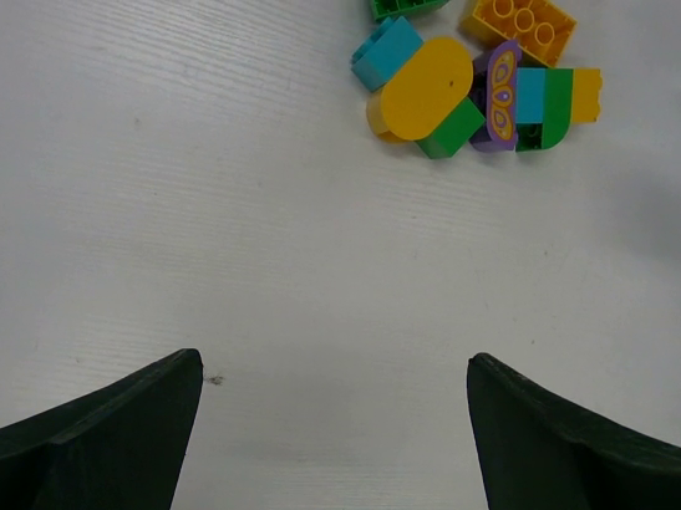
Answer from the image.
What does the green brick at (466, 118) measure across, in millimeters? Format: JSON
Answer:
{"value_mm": 18}
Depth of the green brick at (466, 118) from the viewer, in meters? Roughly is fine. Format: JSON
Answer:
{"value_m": 0.28}
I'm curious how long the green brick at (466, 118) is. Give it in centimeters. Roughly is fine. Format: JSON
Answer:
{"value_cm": 4}
